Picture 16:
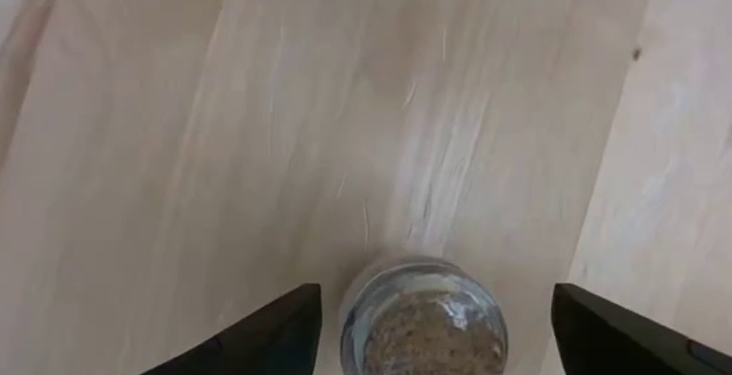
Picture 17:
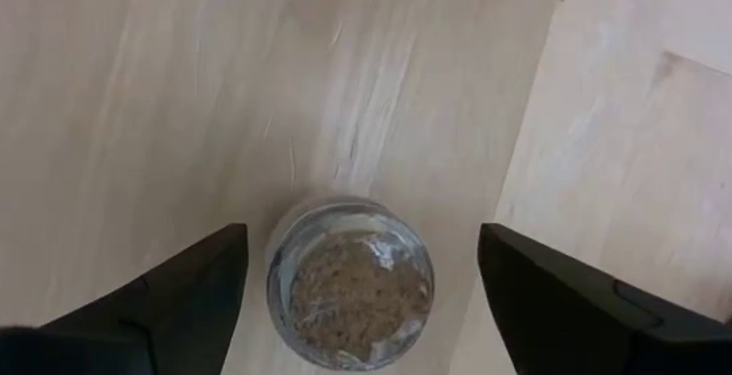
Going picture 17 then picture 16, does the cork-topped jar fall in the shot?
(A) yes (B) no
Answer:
A
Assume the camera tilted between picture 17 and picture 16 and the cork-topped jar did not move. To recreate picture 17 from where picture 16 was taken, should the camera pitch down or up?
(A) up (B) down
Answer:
B
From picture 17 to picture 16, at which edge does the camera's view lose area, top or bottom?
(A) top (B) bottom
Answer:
B
